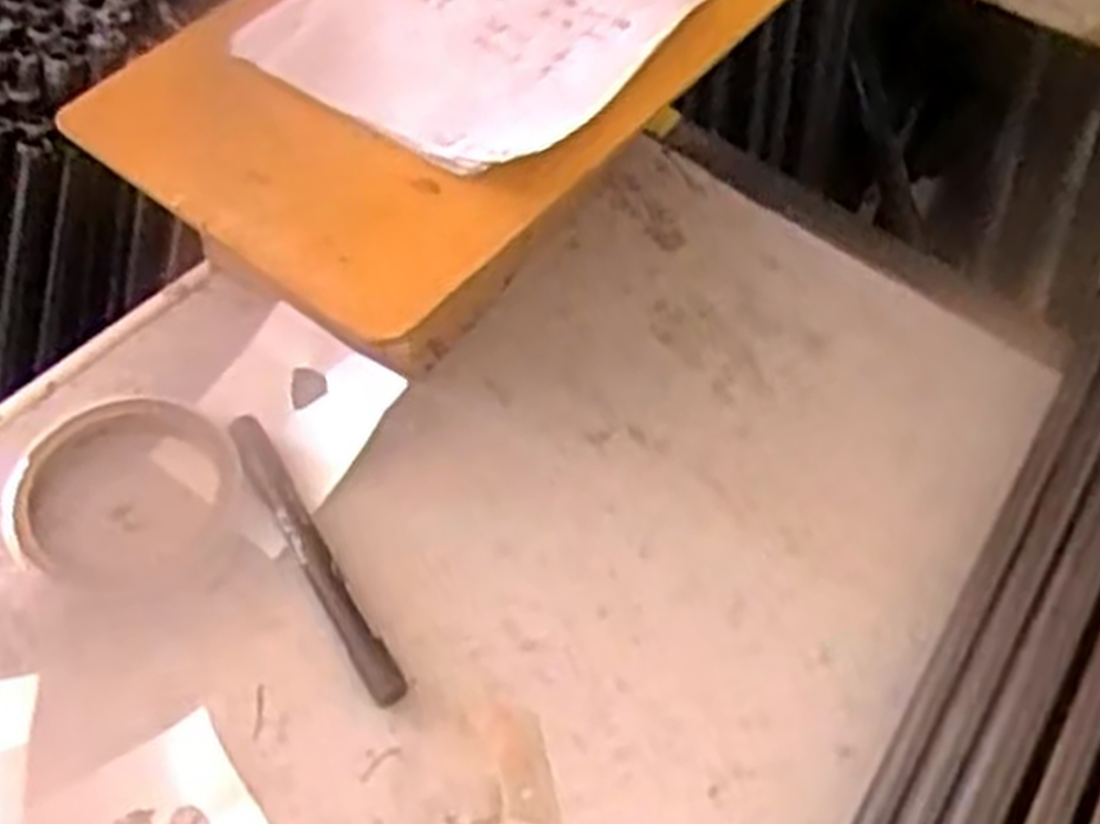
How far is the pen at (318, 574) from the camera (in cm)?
53.8
